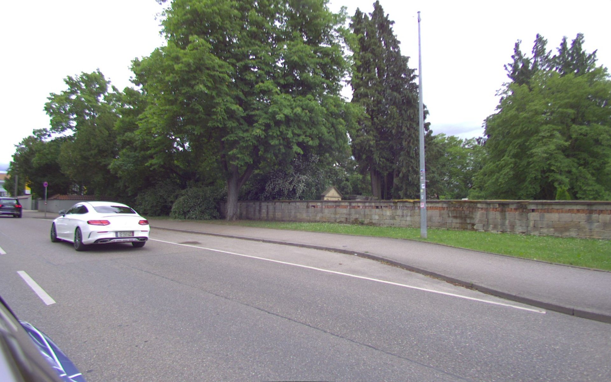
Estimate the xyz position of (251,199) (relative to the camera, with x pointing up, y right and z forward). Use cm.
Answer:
(-65, -362, 2318)

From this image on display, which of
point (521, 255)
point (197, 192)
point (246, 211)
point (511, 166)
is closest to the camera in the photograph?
point (521, 255)

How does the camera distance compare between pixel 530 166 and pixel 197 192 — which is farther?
pixel 530 166

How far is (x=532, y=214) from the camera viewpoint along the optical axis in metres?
12.1

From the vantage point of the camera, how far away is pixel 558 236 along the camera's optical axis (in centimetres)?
1159

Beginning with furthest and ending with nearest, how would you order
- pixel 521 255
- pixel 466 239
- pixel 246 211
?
pixel 246 211 → pixel 466 239 → pixel 521 255

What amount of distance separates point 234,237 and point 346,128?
1073cm

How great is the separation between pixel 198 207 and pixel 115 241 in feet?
51.1

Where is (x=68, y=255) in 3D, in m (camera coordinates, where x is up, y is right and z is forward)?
(-1.69, -6.21, 8.49)

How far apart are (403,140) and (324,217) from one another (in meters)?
12.0

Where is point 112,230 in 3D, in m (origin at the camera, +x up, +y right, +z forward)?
(-0.99, -4.75, 8.02)

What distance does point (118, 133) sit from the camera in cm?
2678

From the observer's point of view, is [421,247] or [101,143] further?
[101,143]

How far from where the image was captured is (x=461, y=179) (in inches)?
2184

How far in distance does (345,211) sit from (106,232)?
38.8 ft

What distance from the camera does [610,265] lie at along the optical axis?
688cm

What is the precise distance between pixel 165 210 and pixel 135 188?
118 inches

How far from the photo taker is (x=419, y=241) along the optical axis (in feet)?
36.2

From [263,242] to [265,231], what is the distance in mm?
3575

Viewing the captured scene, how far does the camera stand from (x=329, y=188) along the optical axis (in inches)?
846

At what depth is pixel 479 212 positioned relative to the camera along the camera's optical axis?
520 inches

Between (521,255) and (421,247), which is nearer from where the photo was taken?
(521,255)

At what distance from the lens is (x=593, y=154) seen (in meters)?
27.5
